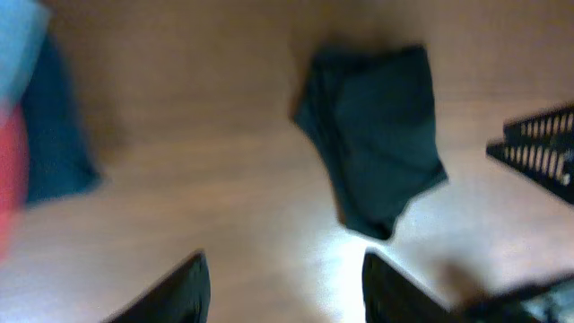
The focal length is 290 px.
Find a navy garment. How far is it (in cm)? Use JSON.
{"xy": [365, 113], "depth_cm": 32.7}
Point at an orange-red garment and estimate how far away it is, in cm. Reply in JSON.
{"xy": [19, 161], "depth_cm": 21.5}
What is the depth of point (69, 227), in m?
0.27
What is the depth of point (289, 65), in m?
0.31
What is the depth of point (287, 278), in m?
0.35
